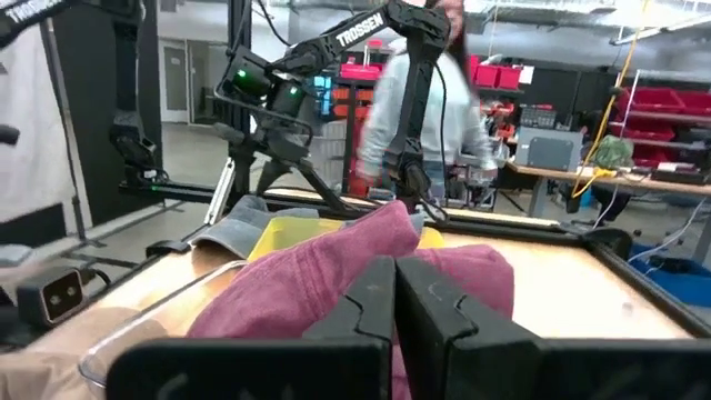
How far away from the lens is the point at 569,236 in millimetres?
714

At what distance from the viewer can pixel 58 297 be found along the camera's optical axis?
0.366 metres

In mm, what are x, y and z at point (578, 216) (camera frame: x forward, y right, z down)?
(3110, 1932, 131)

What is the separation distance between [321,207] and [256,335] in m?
0.583

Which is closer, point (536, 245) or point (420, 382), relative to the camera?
point (420, 382)

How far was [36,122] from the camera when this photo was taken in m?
1.953

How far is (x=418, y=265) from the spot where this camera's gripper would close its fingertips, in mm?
17

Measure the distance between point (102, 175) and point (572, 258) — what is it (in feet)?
9.006

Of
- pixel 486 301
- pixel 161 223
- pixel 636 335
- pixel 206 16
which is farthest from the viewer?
pixel 206 16

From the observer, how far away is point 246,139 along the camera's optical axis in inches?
23.55

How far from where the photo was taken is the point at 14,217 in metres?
1.885

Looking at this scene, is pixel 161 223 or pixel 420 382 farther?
pixel 161 223

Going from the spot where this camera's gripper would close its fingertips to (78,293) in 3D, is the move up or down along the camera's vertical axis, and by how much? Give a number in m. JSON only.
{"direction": "down", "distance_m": 0.083}

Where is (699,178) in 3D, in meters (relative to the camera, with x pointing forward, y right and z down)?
(2.069, 1.996, -0.133)

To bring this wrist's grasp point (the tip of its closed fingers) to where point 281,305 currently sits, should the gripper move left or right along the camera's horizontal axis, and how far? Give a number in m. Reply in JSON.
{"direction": "left", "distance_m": 0.049}

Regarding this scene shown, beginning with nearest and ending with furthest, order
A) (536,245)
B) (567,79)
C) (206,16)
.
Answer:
1. (536,245)
2. (567,79)
3. (206,16)

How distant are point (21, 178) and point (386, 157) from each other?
2.200 m

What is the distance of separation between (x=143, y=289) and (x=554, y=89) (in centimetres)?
401.6

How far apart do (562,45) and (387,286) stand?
4877 millimetres

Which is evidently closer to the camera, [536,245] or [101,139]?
[536,245]

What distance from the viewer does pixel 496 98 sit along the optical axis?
202.5 centimetres

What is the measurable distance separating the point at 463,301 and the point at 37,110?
264.9cm

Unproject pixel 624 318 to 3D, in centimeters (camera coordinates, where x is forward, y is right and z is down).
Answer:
(47.0, 35.5, 15.5)

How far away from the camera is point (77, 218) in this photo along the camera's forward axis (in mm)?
2235

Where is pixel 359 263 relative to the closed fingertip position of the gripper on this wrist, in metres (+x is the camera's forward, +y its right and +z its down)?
(0.067, -0.010, 0.012)

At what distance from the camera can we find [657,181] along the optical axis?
200.8 cm

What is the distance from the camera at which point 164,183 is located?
0.808 meters
